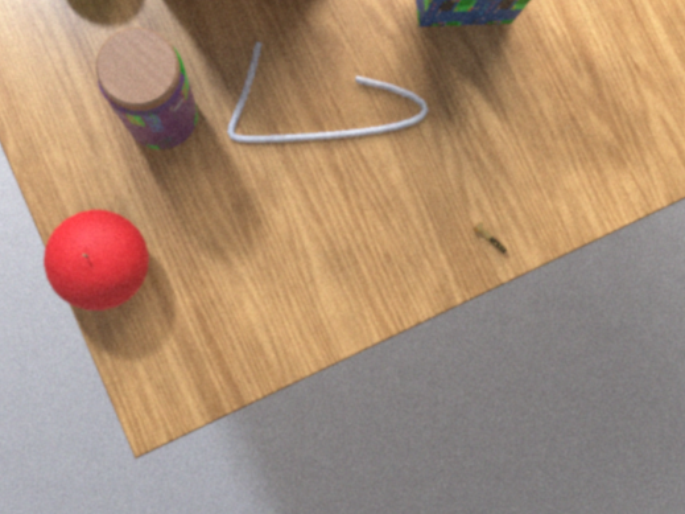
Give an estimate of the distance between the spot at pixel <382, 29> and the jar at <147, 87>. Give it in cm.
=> 26.1
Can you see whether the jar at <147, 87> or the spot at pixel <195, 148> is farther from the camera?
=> spot at pixel <195, 148>
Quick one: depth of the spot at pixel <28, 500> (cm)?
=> 152.9
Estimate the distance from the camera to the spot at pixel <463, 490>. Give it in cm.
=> 161.0
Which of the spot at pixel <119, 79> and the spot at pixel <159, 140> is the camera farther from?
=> spot at pixel <159, 140>
